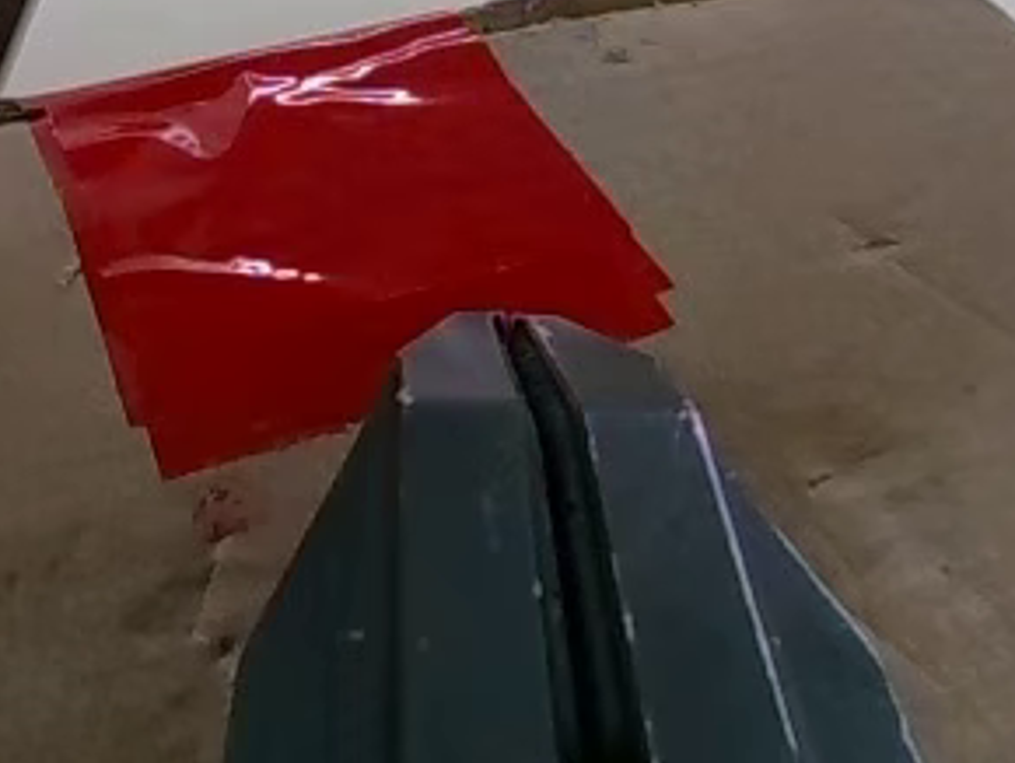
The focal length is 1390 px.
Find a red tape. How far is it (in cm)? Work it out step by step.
Position in the image: (288, 211)
Endpoints: (93, 291), (566, 149)
Span in the image = sqrt((566 - 93)^2 + (291 - 149)^2) = 494 px
True span ≈ 4.7 cm
Distance = focal length * true span / span in the image = 1390 * 4.7 / 494 = 13.2 cm
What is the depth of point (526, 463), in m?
0.074
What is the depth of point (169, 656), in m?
0.093
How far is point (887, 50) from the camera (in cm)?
14.7
